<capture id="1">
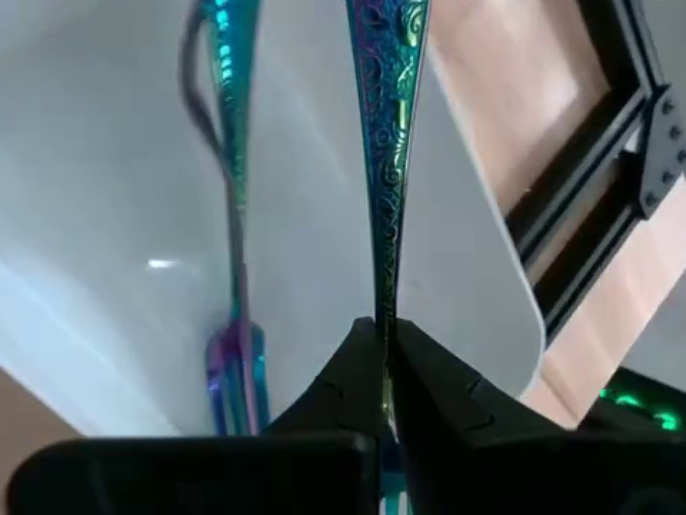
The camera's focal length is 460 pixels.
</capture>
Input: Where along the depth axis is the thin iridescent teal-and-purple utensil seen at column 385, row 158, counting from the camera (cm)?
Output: Its depth is about 8.6 centimeters.
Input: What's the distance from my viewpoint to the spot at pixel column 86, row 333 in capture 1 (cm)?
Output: Estimated at 17.2 centimeters.
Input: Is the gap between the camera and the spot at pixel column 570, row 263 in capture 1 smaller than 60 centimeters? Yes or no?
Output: Yes.
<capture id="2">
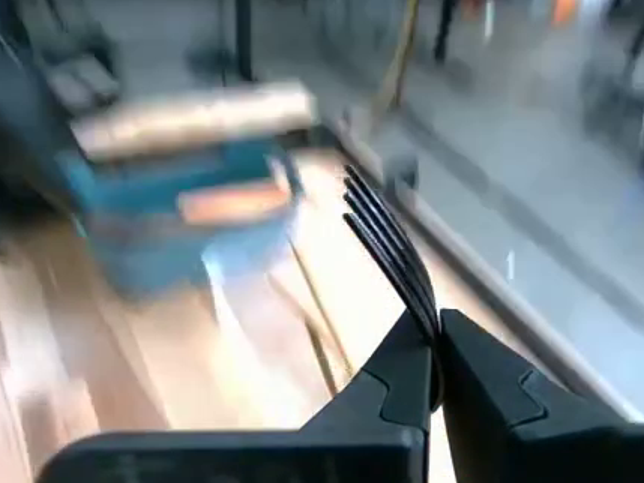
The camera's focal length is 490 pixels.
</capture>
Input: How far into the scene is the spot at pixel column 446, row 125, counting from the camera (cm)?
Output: Roughly 271.2 centimeters from the viewpoint.
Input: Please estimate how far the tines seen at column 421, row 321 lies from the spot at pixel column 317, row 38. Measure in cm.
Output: approx 353.5 centimeters
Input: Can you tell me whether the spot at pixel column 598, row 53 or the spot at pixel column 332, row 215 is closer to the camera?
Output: The spot at pixel column 332, row 215 is closest.
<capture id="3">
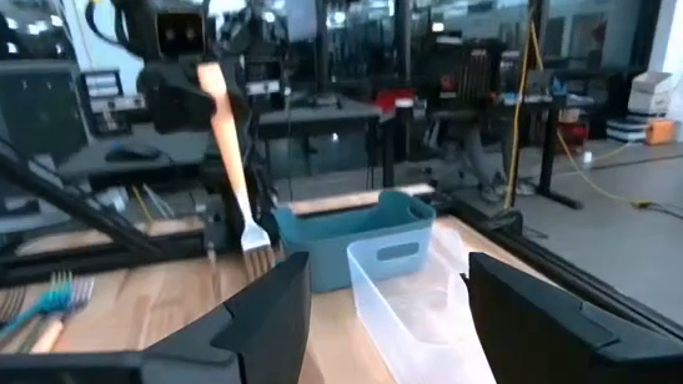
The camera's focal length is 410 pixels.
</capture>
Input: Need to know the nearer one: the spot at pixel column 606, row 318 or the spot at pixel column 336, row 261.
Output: It looks like the spot at pixel column 606, row 318 is nearer.
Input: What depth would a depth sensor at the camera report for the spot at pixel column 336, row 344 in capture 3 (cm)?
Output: 42.3 centimeters from the camera.
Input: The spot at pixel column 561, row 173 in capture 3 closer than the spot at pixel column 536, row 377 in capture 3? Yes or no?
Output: No.
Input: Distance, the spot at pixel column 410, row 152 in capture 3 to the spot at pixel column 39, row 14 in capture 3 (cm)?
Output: Estimated: 305.6 centimeters.
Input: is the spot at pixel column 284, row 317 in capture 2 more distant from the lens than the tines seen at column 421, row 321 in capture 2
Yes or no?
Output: Yes.
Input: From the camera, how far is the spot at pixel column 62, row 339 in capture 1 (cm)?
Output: The spot at pixel column 62, row 339 in capture 1 sits about 16.9 centimeters away.
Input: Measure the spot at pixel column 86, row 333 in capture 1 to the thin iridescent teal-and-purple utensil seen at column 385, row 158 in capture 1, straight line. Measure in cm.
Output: Best guess: 14.2 centimeters.
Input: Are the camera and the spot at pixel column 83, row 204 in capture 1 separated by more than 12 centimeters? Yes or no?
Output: Yes.
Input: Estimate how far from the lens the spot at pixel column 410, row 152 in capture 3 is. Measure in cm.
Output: I'd estimate 370.1 centimeters.
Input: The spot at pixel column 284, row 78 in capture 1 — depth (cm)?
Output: Looks like 18.8 centimeters.
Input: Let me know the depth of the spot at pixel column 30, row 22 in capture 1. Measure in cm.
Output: The spot at pixel column 30, row 22 in capture 1 sits about 14.7 centimeters away.
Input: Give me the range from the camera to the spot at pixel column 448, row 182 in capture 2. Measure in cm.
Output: It's about 228.7 centimeters away.
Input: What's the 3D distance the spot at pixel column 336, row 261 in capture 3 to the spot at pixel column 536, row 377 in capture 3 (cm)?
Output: approx 43.5 centimeters
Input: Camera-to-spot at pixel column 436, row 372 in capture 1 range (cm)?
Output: Roughly 7.6 centimeters.
